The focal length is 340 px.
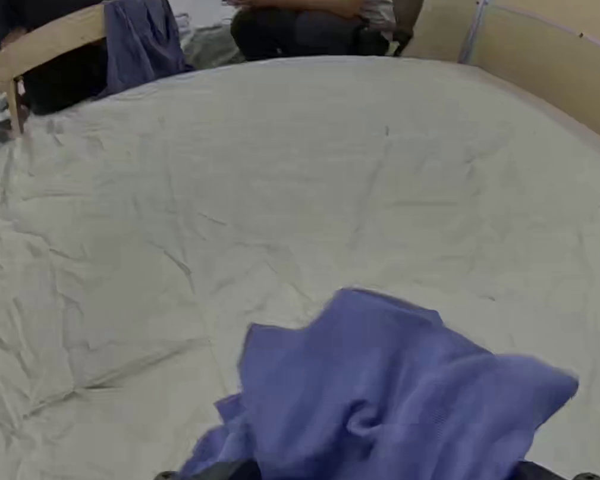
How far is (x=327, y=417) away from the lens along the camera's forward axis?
0.092 metres

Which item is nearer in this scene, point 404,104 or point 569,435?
point 569,435

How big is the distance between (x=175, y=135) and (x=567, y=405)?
22.45 inches

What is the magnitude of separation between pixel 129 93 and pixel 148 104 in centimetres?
14.9

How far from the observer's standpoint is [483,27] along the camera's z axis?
3.976 feet

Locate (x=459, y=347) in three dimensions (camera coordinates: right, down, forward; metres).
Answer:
(0.052, 0.034, 0.098)

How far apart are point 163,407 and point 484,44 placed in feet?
5.539

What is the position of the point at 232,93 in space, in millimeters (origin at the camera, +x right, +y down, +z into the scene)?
(-135, -277, 612)

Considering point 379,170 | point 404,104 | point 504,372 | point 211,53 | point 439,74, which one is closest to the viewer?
point 504,372

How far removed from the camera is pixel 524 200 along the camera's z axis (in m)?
0.364

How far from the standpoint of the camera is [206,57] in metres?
1.577

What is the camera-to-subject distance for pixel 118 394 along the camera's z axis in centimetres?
20.9

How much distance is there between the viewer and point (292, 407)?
0.100 m

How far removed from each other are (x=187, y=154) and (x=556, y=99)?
1.295m

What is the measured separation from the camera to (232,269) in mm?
286

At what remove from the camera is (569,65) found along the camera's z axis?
89.0 centimetres

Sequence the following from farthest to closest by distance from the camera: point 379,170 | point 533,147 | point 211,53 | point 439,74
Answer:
1. point 211,53
2. point 439,74
3. point 533,147
4. point 379,170

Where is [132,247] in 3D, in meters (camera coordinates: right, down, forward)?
(-0.166, 0.001, 0.315)

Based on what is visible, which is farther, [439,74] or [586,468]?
[439,74]

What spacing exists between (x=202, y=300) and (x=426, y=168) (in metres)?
0.307

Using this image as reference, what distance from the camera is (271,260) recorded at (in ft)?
0.958

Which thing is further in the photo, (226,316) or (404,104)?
(404,104)

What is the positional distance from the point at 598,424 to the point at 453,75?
2.938 ft
